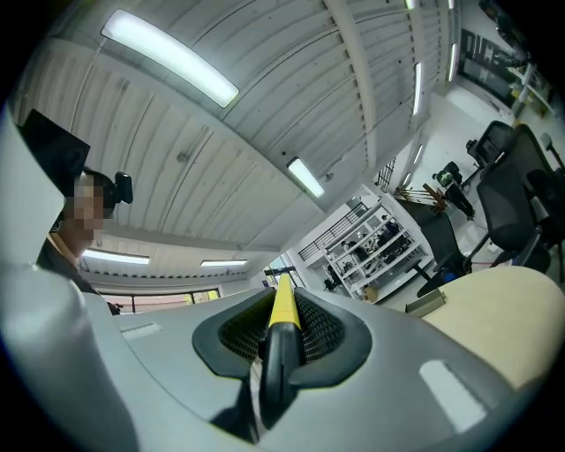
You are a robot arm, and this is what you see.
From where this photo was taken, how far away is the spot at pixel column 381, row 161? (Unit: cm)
about 313.1 cm
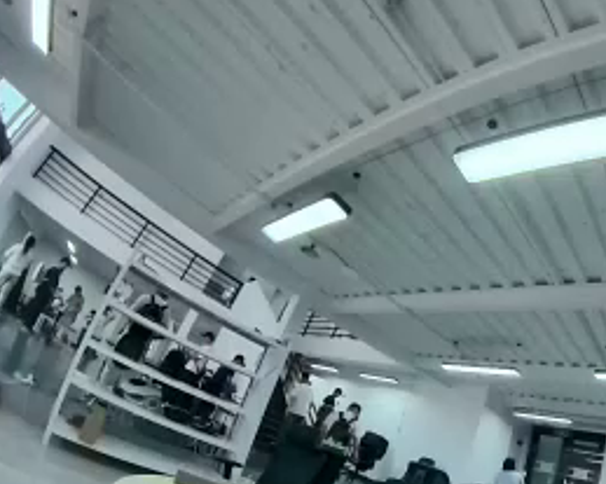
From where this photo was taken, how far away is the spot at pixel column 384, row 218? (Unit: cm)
about 302.8 cm
